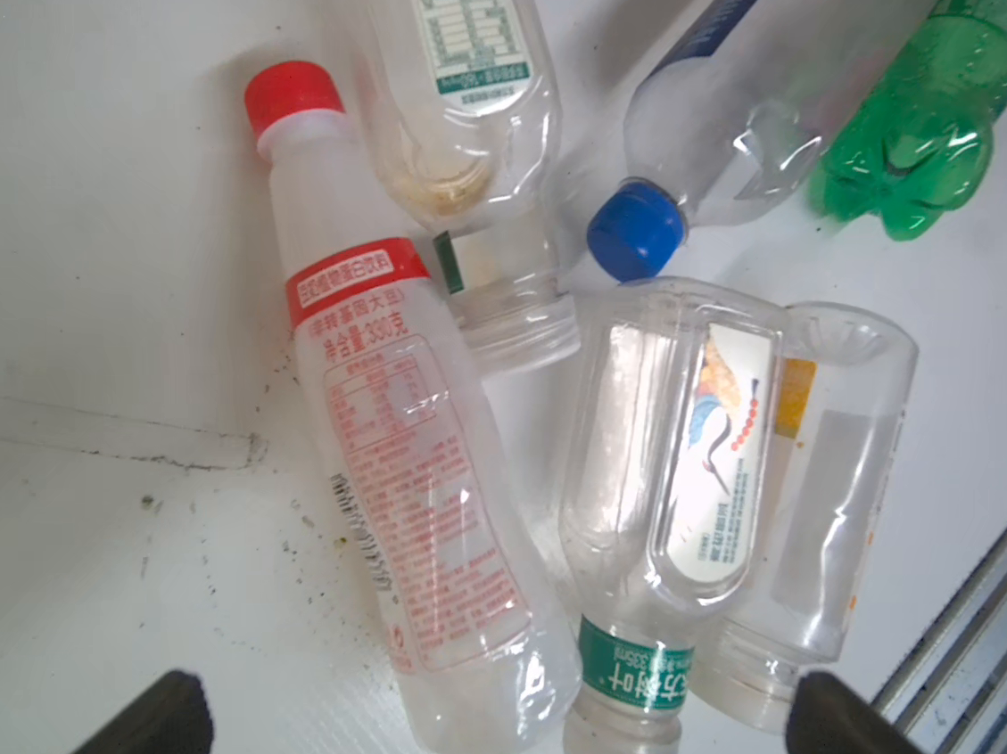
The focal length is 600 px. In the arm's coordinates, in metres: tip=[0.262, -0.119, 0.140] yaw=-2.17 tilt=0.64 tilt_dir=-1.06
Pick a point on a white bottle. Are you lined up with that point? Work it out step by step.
White bottle: at (476, 626)
Going straight down, the gripper lands at: (417, 587)
Error right in the image ~ 0.016 m
Error up in the image ~ -0.010 m
Image right, in the arm's axes = (cos(yaw), sin(yaw)) = (cos(-2.17), sin(-2.17)) = (-0.564, -0.826)
Image up, in the arm's axes = (-sin(yaw), cos(yaw)) = (0.826, -0.564)
Move = error right * image right + error up * image up = 0.016 * (-0.564, -0.826) + (-0.010) * (0.826, -0.564) = (-0.017, -0.008) m
New position = tip + move = (0.262, -0.119) + (-0.017, -0.008) = (0.245, -0.127) m
Distance to move = sqrt((-0.017)**2 + (-0.008)**2) = 0.019 m
Lined up (within 0.02 m)? 0.019 < 0.02, so yes
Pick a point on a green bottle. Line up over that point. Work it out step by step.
Green bottle: at (904, 165)
Going straight down, the gripper lands at: (417, 587)
Error right in the image ~ 0.199 m
Error up in the image ~ 0.140 m
Image right, in the arm's axes = (cos(yaw), sin(yaw)) = (cos(-2.17), sin(-2.17)) = (-0.564, -0.826)
Image up, in the arm's axes = (-sin(yaw), cos(yaw)) = (0.826, -0.564)
Move = error right * image right + error up * image up = 0.199 * (-0.564, -0.826) + 0.140 * (0.826, -0.564) = (0.003, -0.243) m
New position = tip + move = (0.262, -0.119) + (0.003, -0.243) = (0.265, -0.362) m
Distance to move = sqrt(0.003**2 + (-0.243)**2) = 0.243 m
Already lined up (within 0.02 m)? 0.243 >= 0.02, so no
